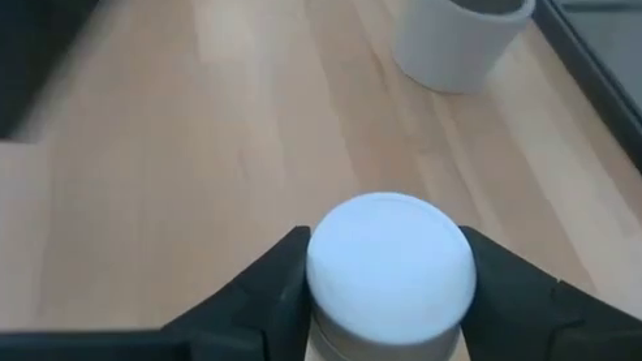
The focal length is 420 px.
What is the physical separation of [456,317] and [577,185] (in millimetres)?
294

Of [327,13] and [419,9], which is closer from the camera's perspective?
[419,9]

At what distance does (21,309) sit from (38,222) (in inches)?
1.91

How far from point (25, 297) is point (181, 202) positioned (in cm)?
9.0

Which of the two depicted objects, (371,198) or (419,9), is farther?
(419,9)

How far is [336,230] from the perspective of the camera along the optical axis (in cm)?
9.2

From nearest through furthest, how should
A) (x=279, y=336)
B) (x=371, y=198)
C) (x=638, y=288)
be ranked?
(x=279, y=336)
(x=371, y=198)
(x=638, y=288)

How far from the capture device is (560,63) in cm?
39.5

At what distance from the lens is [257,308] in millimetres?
65

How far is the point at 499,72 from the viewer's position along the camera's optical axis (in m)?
0.373

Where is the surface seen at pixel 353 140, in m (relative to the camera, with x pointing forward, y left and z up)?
(0.305, -0.024, 0.029)

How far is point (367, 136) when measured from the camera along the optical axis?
310mm

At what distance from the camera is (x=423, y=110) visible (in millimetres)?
333

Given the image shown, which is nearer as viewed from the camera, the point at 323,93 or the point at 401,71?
the point at 323,93

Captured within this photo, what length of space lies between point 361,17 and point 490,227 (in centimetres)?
21.8

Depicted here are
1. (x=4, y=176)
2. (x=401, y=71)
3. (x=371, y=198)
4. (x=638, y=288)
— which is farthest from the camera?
(x=401, y=71)

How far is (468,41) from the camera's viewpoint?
0.305 metres

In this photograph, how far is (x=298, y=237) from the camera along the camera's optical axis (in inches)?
3.83

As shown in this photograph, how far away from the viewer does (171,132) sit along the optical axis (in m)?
0.284

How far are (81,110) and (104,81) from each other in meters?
0.028

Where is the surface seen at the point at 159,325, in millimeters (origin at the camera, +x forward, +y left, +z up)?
(221, 84, -75)

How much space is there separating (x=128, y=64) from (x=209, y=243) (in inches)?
6.03

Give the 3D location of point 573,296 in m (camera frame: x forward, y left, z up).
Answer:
(0.066, -0.041, -0.019)
